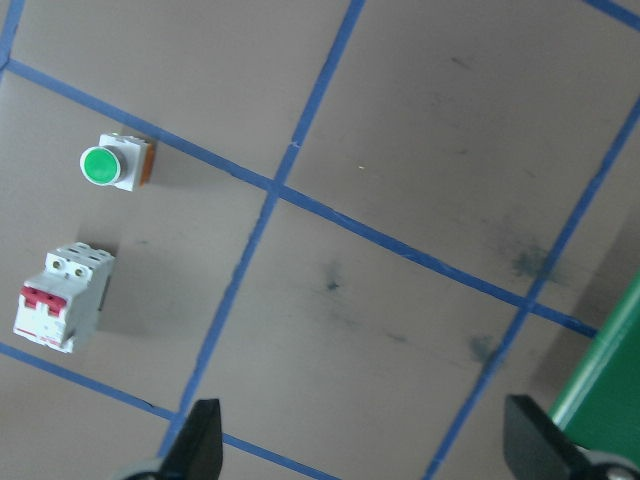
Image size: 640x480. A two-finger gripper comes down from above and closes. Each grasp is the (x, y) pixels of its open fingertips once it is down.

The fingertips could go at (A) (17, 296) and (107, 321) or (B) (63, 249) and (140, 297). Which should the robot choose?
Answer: A

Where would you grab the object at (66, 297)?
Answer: [[26, 272], [102, 320]]

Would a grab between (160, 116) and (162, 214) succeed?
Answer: No

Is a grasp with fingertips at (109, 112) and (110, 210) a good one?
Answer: Yes

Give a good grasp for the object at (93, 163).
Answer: [[80, 150], [159, 168]]

